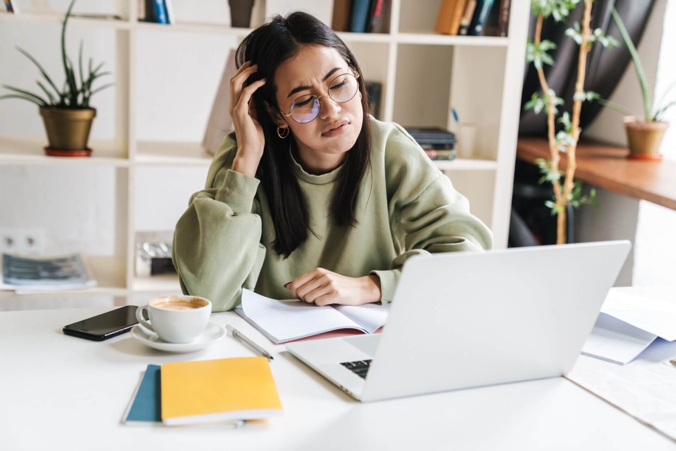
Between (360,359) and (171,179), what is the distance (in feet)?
6.92

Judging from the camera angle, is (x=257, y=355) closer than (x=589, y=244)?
No

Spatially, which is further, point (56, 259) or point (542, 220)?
point (542, 220)

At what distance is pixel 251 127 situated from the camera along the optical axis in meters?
1.44

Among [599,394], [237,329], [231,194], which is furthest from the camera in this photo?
[231,194]

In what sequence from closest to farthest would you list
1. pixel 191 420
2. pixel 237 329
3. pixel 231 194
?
pixel 191 420
pixel 237 329
pixel 231 194

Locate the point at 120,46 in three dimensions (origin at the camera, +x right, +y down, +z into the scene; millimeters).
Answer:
(-694, -572, 2205)

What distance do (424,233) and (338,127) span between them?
0.93 feet

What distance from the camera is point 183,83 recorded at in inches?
110

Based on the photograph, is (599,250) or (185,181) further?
(185,181)

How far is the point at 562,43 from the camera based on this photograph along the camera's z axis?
2900 mm

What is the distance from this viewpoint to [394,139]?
1556 mm

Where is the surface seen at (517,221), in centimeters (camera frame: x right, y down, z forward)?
(78, -2, 299)

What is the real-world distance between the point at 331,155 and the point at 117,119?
1.20 meters

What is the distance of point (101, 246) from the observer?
9.53ft

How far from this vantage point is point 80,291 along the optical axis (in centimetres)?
225

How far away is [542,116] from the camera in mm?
3109

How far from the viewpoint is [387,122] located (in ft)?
5.28

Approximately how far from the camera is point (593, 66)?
116 inches

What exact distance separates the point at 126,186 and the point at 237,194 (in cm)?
104

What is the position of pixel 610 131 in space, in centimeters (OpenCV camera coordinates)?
(123, -43, 311)

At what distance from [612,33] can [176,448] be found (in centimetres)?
270

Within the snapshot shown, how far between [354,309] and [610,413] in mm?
484
